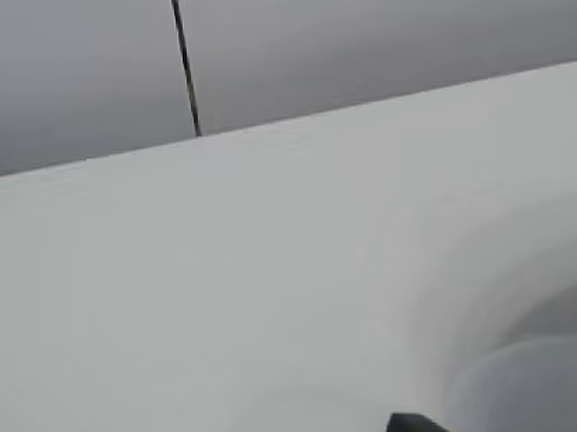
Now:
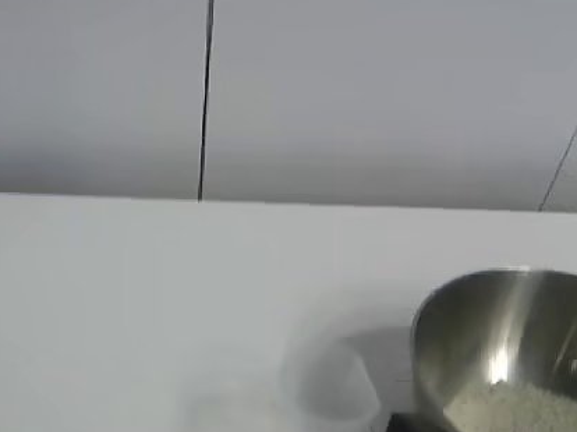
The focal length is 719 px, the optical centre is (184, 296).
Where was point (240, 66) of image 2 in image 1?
out of view
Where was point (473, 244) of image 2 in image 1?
out of view
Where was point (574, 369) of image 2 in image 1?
out of view
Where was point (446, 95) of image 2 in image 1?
out of view
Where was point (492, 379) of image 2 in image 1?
out of view
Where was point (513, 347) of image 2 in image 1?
out of view
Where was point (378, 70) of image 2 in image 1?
out of view
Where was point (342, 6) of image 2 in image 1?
out of view
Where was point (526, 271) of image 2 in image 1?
out of view
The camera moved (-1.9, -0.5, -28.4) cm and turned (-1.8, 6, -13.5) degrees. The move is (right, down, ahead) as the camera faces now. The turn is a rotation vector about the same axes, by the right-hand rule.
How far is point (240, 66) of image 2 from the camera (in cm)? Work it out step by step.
Match in image 1: out of view, so can't triangulate
Estimated depth ≈ 73.6 cm
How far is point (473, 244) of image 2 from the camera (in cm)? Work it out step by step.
Match in image 1: out of view, so can't triangulate
Estimated depth ≈ 69.9 cm
